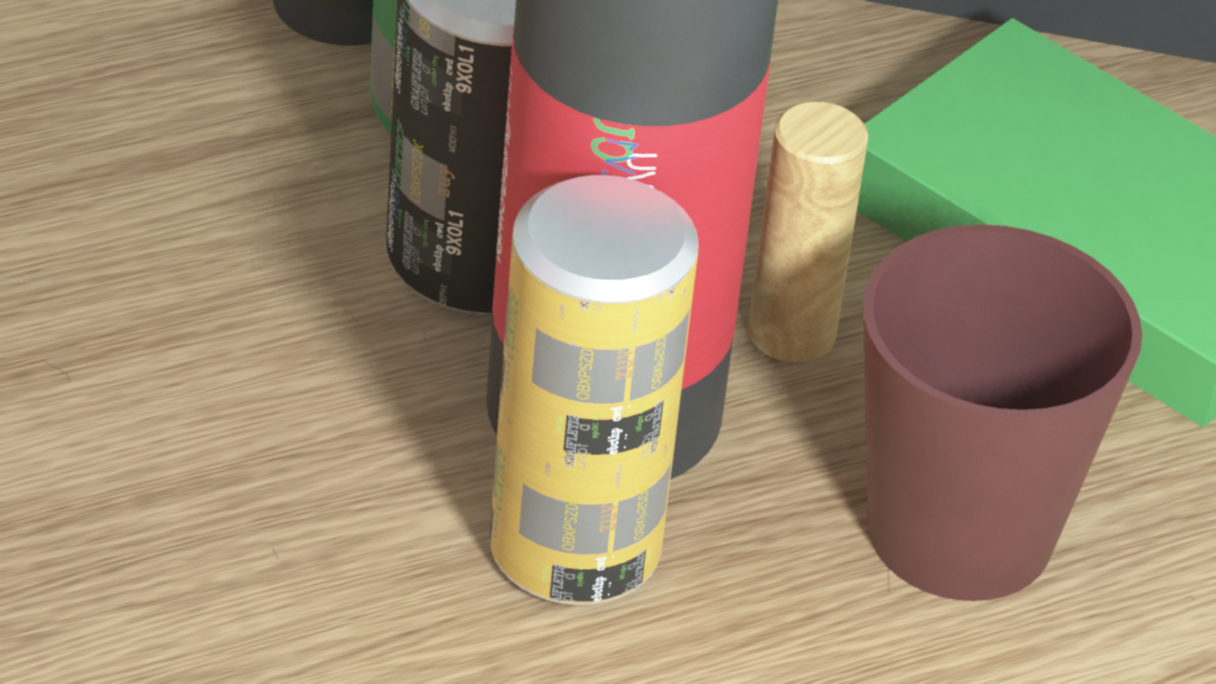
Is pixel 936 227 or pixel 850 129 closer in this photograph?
pixel 850 129

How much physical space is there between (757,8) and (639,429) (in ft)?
0.42

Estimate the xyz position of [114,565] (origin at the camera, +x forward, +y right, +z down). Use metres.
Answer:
(1.179, -0.150, 0.068)

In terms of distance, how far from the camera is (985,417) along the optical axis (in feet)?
3.69

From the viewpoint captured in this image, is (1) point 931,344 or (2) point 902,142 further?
(2) point 902,142

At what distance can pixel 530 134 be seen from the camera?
1.14 metres

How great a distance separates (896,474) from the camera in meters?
1.17

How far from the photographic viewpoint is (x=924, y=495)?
1162mm

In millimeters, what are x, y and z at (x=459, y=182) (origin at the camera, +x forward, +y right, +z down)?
(1229, -47, -50)

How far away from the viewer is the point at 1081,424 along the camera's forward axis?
3.725 feet

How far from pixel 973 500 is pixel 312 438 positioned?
0.703 ft

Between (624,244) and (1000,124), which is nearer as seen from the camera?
(624,244)

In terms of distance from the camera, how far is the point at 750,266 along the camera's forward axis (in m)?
1.30

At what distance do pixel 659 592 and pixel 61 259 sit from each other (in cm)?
23.8

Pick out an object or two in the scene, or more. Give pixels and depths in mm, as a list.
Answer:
- cup [993, 347]: 1205 mm

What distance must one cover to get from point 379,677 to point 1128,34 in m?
0.41

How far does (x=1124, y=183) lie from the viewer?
129.8 cm

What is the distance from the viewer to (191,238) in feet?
4.22
